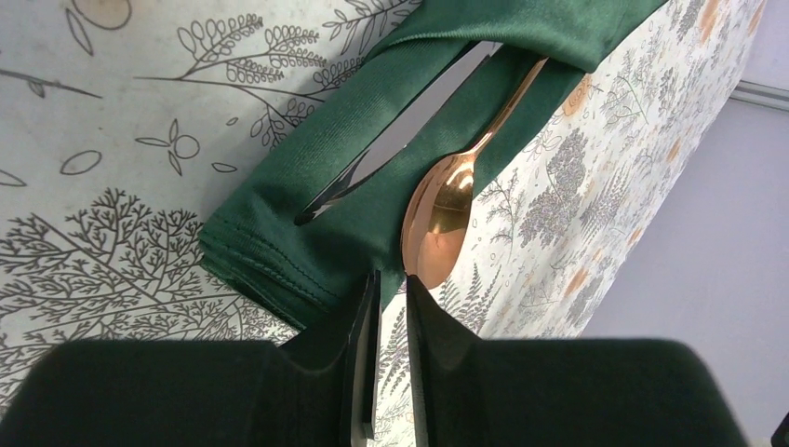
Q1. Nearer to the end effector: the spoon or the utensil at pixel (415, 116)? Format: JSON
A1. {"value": "spoon"}

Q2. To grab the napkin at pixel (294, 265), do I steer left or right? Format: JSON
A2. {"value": "left"}

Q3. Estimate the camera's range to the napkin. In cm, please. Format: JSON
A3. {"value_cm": 12.2}

